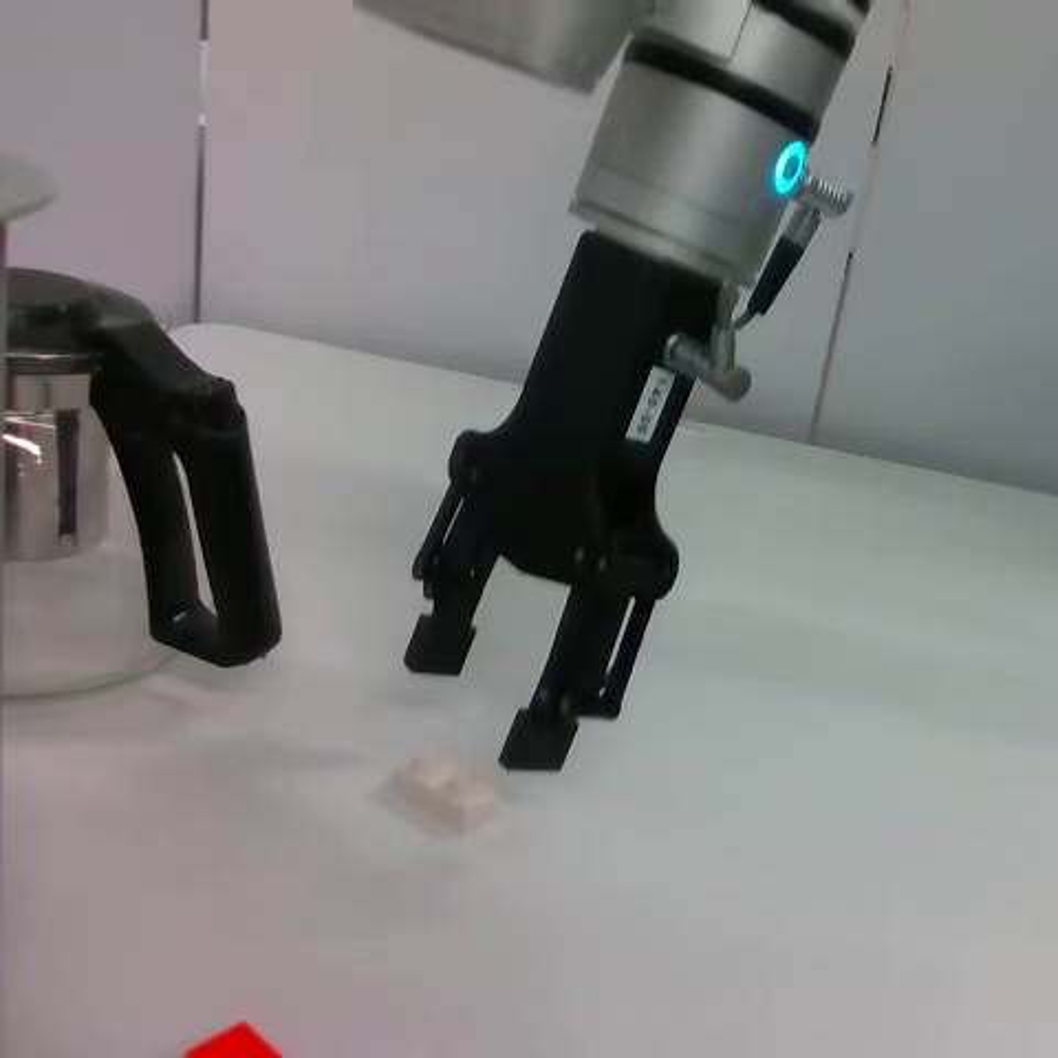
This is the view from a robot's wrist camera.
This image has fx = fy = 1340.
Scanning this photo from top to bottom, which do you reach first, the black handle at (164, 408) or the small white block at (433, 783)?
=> the black handle
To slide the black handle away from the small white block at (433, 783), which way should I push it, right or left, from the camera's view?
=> left
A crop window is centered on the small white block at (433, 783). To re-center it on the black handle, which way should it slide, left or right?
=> left
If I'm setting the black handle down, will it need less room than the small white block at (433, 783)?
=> no
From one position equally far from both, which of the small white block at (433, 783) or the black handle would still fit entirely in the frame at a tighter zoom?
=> the small white block
